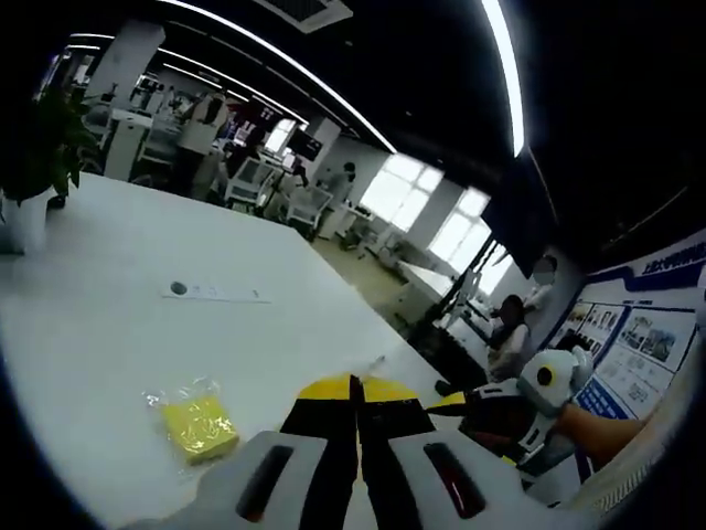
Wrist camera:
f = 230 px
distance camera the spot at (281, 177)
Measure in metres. 3.525 metres
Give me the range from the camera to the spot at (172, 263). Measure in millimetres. 445 millimetres
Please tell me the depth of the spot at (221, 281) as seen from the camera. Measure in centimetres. 52.2 centimetres
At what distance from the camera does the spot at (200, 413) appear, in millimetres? 202 millimetres
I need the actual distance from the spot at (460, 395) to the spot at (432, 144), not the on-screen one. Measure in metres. 5.176 metres
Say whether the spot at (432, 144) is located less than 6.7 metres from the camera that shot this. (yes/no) yes
